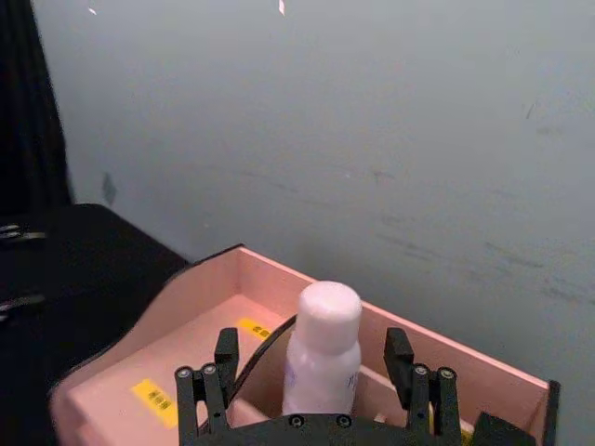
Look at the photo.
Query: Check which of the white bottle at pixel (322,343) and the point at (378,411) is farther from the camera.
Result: The point at (378,411), I'd say.
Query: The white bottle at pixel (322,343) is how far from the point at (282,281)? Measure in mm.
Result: Around 146 mm.
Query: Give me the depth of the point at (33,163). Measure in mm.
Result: The depth is 826 mm.
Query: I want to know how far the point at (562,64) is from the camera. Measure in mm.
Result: Approximately 229 mm.
